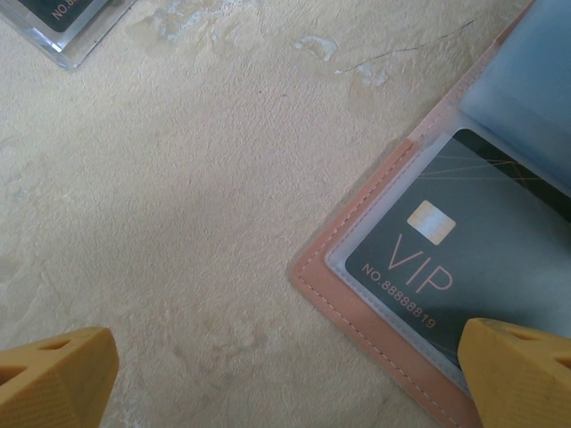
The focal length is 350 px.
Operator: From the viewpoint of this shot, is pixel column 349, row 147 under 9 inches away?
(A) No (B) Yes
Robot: B
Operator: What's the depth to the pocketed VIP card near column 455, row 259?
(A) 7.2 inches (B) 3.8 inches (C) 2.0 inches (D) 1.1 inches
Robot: B
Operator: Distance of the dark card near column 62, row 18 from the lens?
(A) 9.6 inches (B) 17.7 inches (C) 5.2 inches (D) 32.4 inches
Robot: C
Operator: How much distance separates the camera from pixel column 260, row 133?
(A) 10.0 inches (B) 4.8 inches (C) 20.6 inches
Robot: B
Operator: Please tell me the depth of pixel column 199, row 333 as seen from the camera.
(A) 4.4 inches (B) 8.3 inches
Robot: A
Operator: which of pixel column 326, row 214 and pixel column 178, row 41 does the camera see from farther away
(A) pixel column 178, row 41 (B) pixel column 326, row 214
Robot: A
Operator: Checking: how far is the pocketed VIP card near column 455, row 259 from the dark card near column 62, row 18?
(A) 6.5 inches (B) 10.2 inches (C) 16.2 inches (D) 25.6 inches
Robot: A
